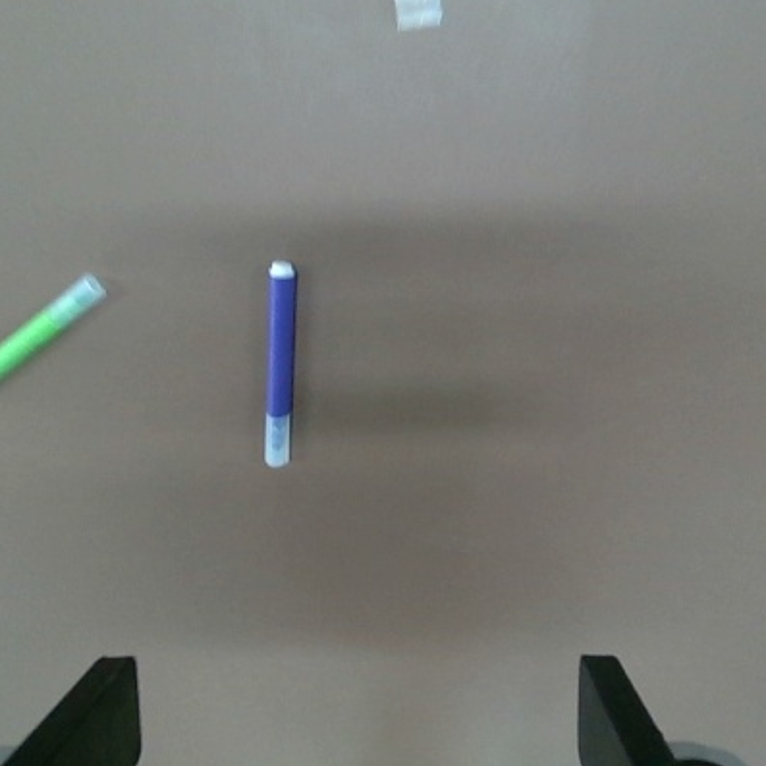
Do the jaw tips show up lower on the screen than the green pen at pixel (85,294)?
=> Yes.
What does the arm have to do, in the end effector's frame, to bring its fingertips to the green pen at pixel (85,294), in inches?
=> Shift 7.3 inches to the left, 3.7 inches up and 11.8 inches forward.
